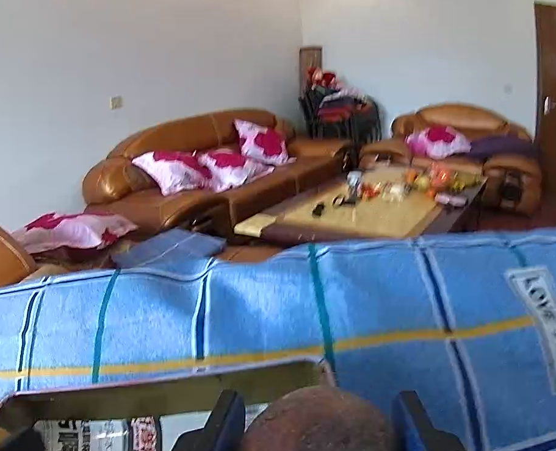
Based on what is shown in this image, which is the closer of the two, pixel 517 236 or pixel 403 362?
pixel 403 362

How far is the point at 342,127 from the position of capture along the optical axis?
11.752 feet

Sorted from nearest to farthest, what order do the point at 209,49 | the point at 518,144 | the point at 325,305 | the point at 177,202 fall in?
1. the point at 325,305
2. the point at 177,202
3. the point at 518,144
4. the point at 209,49

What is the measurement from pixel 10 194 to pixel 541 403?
2488 mm

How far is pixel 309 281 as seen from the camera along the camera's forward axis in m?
0.239

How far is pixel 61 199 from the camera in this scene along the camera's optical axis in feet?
7.120

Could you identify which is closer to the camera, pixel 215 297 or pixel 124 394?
pixel 124 394

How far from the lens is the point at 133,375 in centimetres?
21.4

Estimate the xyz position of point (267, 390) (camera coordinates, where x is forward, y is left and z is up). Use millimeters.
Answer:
(187, 7, -88)

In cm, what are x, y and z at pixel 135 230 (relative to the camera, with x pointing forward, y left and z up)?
(176.1, 69.8, -0.3)

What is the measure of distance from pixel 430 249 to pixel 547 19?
13.348ft

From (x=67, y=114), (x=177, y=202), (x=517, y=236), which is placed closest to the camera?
(x=517, y=236)

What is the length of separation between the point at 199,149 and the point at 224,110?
1.979 feet

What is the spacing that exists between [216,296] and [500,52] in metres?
4.002

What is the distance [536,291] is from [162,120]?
9.552 feet

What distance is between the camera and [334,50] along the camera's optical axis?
3.959m

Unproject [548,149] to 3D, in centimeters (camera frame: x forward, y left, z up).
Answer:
(301.7, -265.0, 91.9)

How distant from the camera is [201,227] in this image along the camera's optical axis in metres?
1.919

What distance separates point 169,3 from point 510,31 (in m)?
3.121

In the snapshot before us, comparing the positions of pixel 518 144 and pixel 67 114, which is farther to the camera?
pixel 518 144

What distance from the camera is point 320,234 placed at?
1.306 meters

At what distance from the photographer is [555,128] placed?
115.04 inches

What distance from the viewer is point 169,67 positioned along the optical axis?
274.7cm
